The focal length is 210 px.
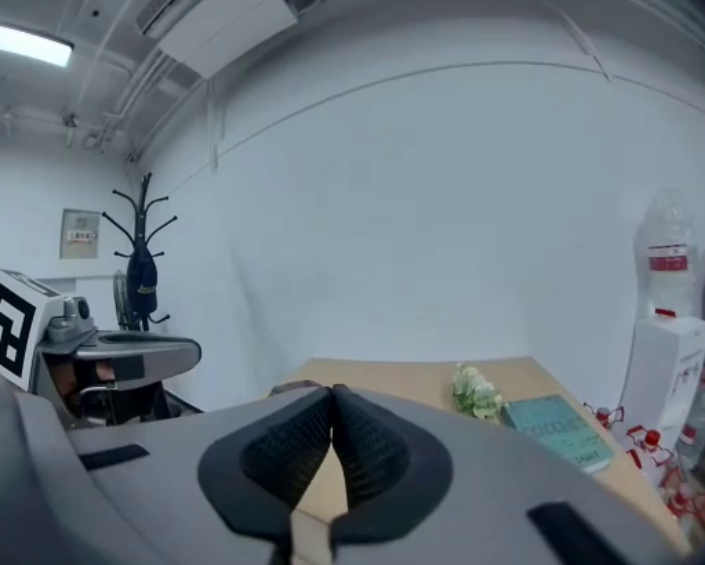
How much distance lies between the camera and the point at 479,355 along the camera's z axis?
882mm

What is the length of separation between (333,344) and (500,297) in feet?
2.798

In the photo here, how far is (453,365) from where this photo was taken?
0.866 metres

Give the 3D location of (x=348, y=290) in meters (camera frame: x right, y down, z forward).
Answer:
(-0.021, 0.043, 1.076)

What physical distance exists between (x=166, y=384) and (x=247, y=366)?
5.894ft

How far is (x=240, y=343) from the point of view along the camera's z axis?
1360 mm

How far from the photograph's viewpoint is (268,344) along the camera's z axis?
127.5 centimetres

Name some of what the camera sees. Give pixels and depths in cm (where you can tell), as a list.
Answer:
- coat stand (142,272): 67.6 cm
- water dispenser (667,329)

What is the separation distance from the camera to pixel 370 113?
100.3cm

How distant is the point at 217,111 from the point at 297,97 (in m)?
1.033

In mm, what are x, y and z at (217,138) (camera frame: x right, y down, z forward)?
(-1181, -1303, 1424)

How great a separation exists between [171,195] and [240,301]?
5.275 feet

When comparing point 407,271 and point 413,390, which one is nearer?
point 413,390

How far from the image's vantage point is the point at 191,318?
1570mm

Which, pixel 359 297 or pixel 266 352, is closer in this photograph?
pixel 359 297

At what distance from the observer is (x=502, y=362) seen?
81.7 centimetres

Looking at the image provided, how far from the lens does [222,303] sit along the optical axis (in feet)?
4.619
